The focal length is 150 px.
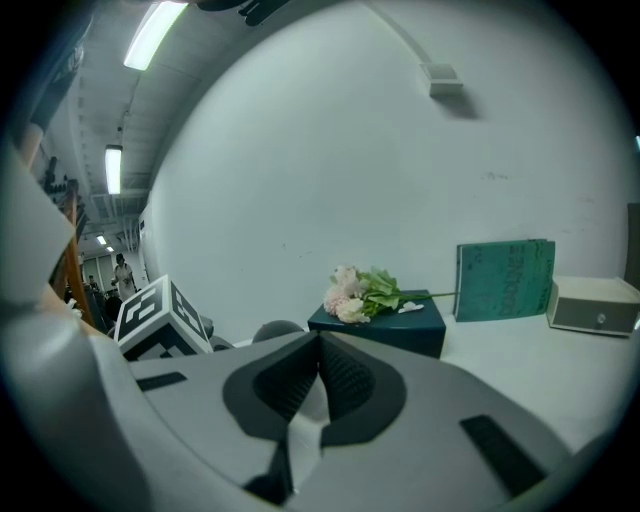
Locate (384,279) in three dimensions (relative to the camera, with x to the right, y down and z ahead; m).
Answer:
(0.126, 0.047, 0.285)

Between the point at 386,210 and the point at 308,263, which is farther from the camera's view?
the point at 308,263

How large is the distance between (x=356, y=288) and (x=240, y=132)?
0.729m

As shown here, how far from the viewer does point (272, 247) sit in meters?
0.487

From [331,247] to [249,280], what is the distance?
14.89 inches

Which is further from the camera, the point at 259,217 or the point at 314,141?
the point at 259,217

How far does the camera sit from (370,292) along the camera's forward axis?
275mm

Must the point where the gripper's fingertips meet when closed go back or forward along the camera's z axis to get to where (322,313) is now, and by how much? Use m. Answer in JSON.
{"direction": "forward", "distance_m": 0.204}

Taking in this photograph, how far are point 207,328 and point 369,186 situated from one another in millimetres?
403

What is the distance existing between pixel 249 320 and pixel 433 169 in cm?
83.9

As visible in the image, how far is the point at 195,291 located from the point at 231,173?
80.2cm

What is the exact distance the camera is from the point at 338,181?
0.359 metres

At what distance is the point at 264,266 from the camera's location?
518mm

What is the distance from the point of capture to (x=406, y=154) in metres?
0.281

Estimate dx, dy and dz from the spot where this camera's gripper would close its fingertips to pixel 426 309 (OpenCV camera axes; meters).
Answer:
(0.205, 0.049, 0.136)

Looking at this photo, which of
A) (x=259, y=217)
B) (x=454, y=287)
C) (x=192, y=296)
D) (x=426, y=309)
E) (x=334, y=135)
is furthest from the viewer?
(x=192, y=296)

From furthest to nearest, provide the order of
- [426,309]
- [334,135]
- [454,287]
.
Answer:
1. [334,135]
2. [454,287]
3. [426,309]

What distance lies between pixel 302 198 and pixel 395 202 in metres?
0.246

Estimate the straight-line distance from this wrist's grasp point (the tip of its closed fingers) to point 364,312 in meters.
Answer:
0.182

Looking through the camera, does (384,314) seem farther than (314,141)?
No

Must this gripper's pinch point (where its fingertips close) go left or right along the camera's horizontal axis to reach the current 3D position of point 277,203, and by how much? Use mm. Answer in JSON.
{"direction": "left", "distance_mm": 131}

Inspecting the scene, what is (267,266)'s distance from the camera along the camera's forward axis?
0.511 metres

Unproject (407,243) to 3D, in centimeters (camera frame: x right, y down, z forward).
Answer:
(19.7, -2.8, 31.8)

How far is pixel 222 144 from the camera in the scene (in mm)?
534

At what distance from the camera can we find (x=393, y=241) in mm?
330

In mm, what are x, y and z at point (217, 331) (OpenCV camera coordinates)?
(-651, 476, 777)

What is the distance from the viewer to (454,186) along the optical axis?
250 mm
